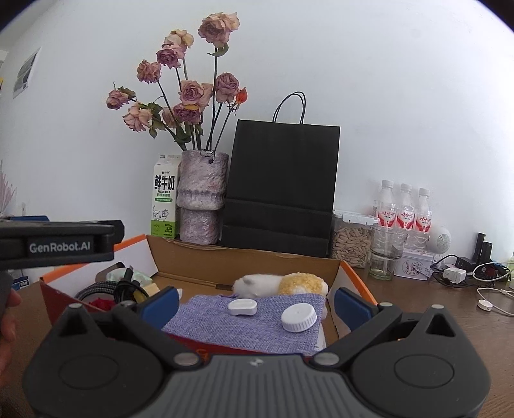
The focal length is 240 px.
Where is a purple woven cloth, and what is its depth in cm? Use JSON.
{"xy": [244, 318], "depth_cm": 21.3}
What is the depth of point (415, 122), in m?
0.54
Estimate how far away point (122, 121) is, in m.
0.70
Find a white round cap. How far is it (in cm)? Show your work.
Pixel: (299, 317)
Edge pixels: (281, 323), (316, 312)
Size in the image = sqrt((316 - 281)**2 + (323 - 312)**2) = 37 px
True size ~ 3.0 cm
Depth = focal length * true size / size in the image = 240 * 3.0 / 37 = 19.5 cm
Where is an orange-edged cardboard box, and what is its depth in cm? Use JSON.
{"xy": [244, 260], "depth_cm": 36.6}
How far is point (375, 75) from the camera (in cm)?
53.1
